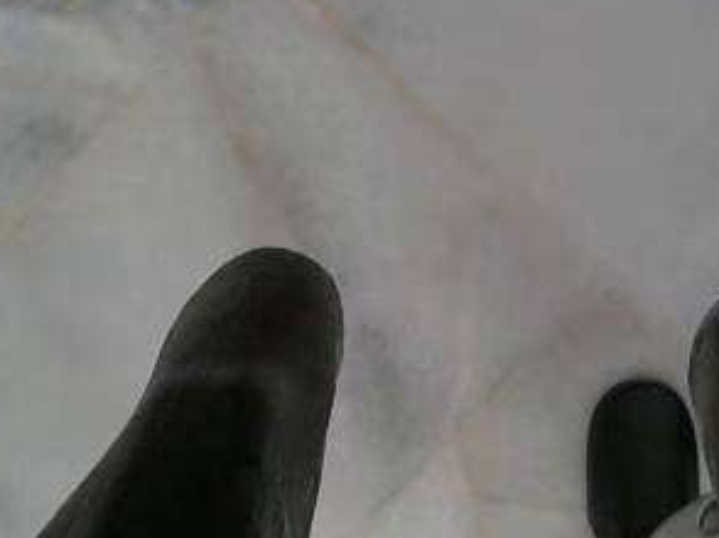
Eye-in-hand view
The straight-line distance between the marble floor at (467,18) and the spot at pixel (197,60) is 17.7 cm.
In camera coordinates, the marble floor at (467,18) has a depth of 63.3 cm.
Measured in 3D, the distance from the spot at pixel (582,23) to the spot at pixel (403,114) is 12.7 cm.
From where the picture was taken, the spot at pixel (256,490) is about 6.8 cm away.
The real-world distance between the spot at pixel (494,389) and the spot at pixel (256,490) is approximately 58.3 cm.
